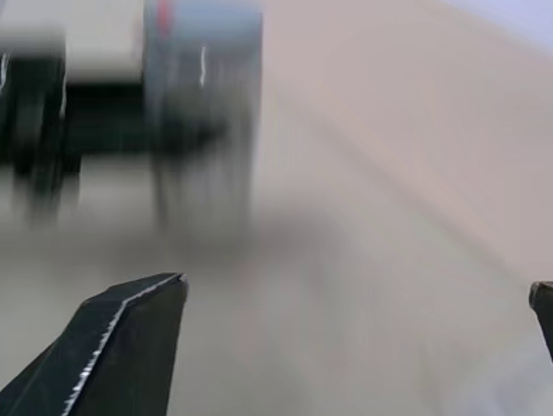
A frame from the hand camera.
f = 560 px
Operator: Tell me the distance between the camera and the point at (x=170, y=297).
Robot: 93 mm.
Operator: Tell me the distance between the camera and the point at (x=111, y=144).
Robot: 259 mm.
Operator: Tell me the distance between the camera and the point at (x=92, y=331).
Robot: 71 mm.
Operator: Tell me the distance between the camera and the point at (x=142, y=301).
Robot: 80 mm.
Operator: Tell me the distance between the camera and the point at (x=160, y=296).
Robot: 88 mm.
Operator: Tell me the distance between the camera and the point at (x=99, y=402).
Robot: 65 mm.
